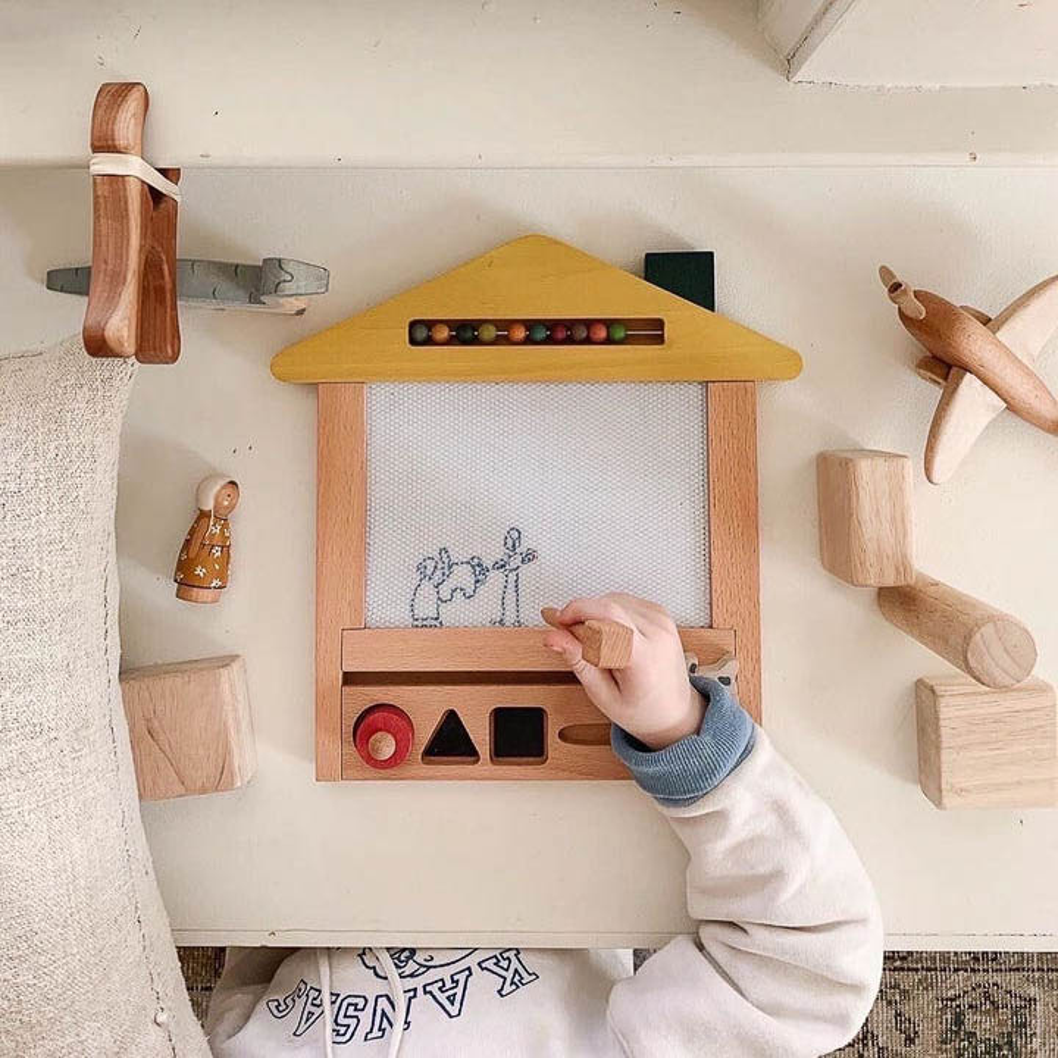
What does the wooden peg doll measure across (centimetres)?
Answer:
2.6 cm.
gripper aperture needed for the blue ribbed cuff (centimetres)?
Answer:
6.9 cm.
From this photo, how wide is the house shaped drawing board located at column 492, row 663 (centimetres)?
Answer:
30.2 cm.
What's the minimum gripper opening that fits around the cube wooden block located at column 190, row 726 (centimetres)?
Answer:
6.8 cm.
